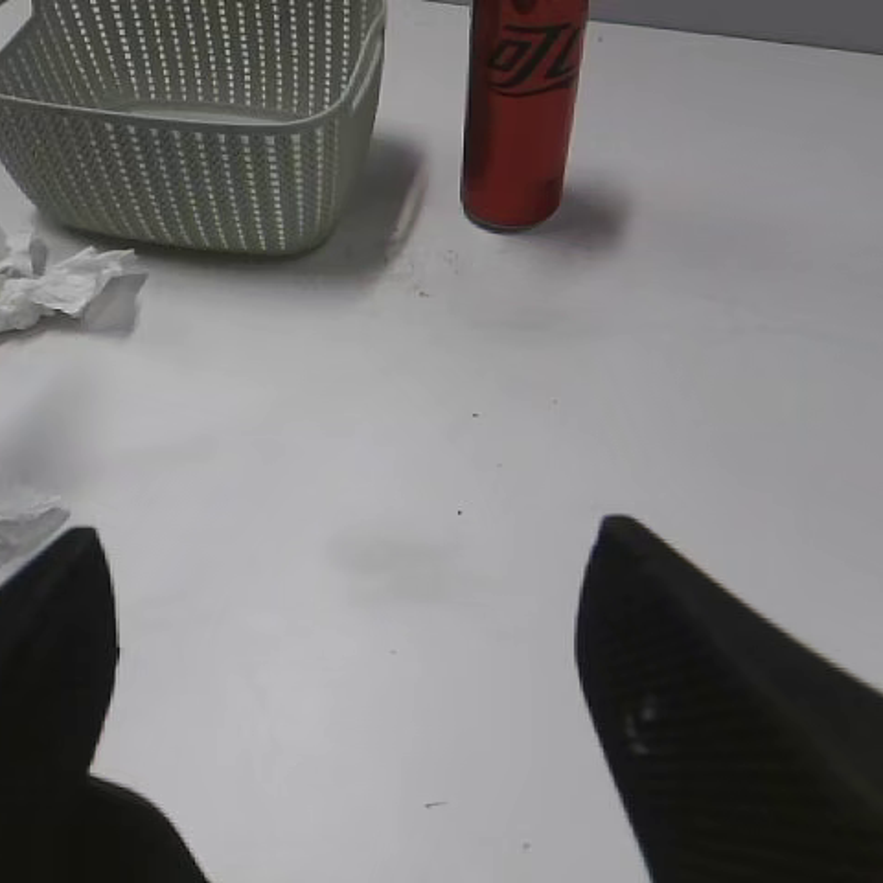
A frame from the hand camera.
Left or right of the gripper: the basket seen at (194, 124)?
For the basket seen at (194, 124), it's left.
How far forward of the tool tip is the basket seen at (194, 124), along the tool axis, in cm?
31 cm along the approach axis.
